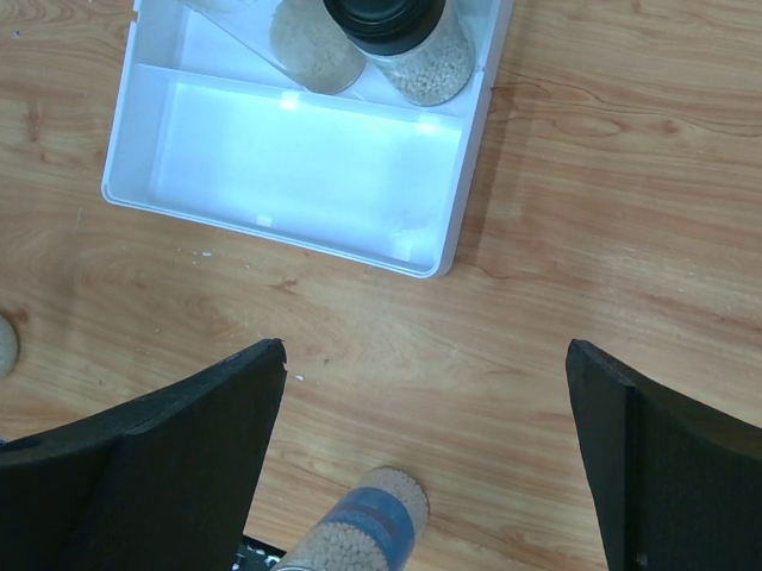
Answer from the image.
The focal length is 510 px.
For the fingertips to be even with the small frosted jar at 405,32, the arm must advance 18.2cm.
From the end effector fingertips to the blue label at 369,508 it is 20.5cm.
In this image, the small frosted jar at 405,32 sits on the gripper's left.
